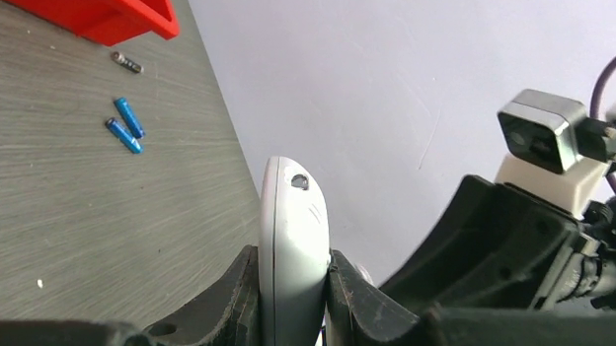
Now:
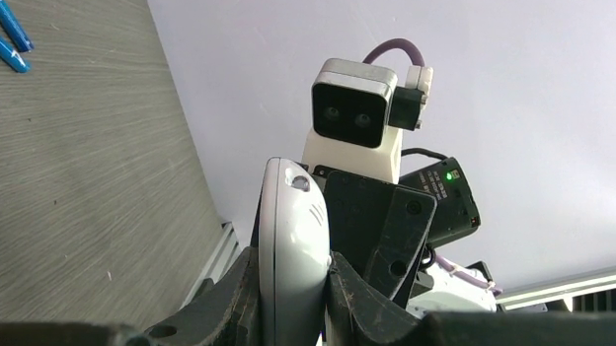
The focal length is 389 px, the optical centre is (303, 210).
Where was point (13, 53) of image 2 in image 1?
[133, 140]
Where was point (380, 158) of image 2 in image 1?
moved
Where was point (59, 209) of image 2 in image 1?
[162, 256]
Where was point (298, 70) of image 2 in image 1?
[350, 132]
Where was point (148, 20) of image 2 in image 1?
[221, 104]
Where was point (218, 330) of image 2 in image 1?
on the gripper
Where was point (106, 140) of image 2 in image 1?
[193, 202]
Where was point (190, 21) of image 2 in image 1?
[254, 101]
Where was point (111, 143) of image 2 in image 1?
[197, 204]
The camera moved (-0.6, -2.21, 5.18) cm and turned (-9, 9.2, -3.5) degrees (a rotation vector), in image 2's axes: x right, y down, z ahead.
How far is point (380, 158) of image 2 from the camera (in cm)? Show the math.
In image 1: it moved, so can't triangulate
Estimated depth ~ 22.5 cm
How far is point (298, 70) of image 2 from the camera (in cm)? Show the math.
In image 1: (350, 132)
Lens distortion: small
Corrected for the turn = (350, 132) rotated by (9, -9.2, 3.5) degrees = (295, 68)
Parallax in x = 295 - 298 = -3 px, too small to triangulate
Estimated depth ~ 65.6 cm
